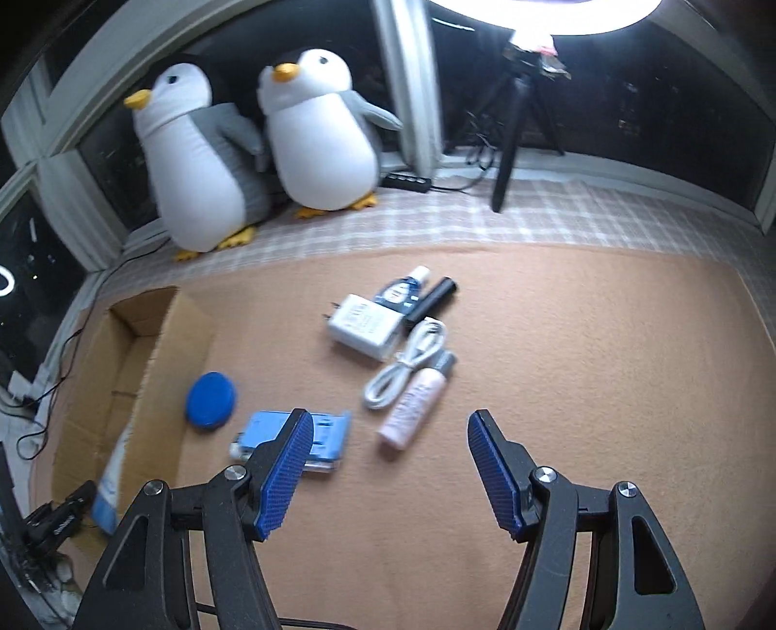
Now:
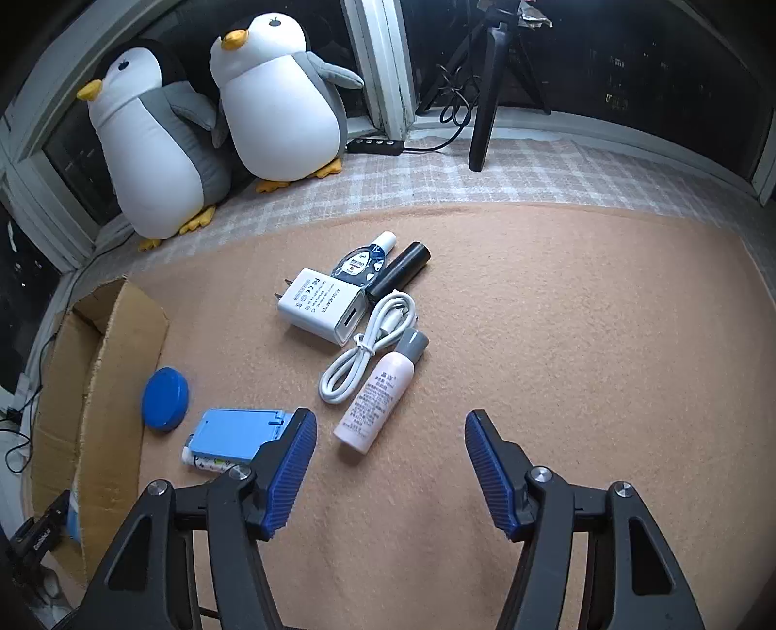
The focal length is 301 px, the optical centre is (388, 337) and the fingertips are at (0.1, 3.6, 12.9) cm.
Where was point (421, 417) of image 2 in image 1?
[449, 422]
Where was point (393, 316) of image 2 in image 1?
[428, 339]
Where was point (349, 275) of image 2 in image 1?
[390, 302]
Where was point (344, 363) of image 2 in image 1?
[386, 376]
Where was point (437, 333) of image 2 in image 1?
[462, 355]
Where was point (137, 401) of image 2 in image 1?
[182, 400]
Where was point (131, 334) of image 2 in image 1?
[181, 339]
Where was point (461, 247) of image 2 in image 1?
[484, 282]
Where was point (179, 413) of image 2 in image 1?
[225, 413]
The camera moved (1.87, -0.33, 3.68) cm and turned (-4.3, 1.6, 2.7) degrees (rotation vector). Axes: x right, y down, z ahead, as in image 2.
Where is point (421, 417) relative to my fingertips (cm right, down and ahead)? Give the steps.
Same point in image 1: (449, 422)
Lens distortion: too large to triangulate
Depth by eye ≈ 15.7 cm
Right of the camera = (x − centre x) × depth ÷ focal length = (421 − 388) × 15.7 ÷ 301 = 1.7 cm
Down from the camera = (y − centre y) × depth ÷ focal length = (417 − 337) × 15.7 ÷ 301 = 4.2 cm
From the fingertips = (right, down, depth) − fingertips = (1.7, 4.2, 15.7) − (0.1, 3.6, 12.9) = (1.6, 0.6, 2.8) cm
Between the fingers? no
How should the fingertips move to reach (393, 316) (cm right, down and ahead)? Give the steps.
Same point in image 1: (428, 339)
Lens distortion: small
With the camera's turn undone = (428, 339) rotated by (4.3, -1.6, -2.7) degrees = (419, 315)
Parallax in x = 419 − 393 = 26 px
Pixels from centre = 419 − 388 = 31 px
Depth = (focal length × move right − pixels from centre × move ahead) ÷ parallax = (301 × 1.87 − 31 × 3.68) ÷ 26 = (562.87 − 114.08) ÷ 26 = 448.79 ÷ 26 = 17.3 cm
Right of the camera = (x − centre x) × depth ÷ focal length = (393 − 388) × 17.3 ÷ 301 = 0.3 cm
Down from the camera = (y − centre y) × depth ÷ focal length = (316 − 337) × 17.3 ÷ 301 = -1.2 cm
From the fingertips = (right, down, depth) − fingertips = (0.3, -1.2, 17.3) − (0.1, 3.6, 12.9) = (0.2, -4.8, 4.4) cm
Between the fingers? no
